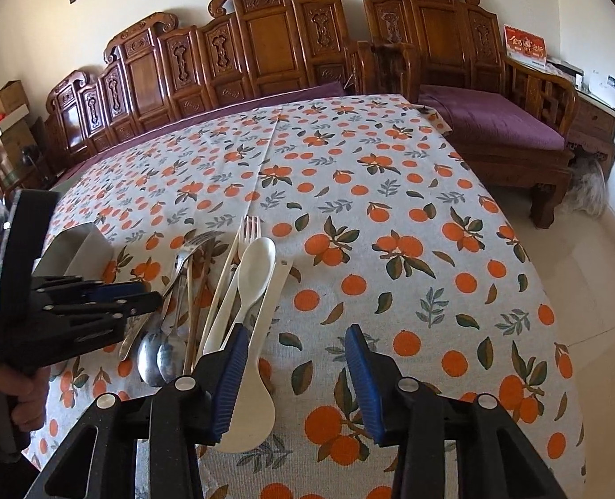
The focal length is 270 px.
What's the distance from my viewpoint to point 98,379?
Around 18.6 centimetres.
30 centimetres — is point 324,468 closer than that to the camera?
Yes
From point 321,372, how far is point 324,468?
roughly 6.9 centimetres
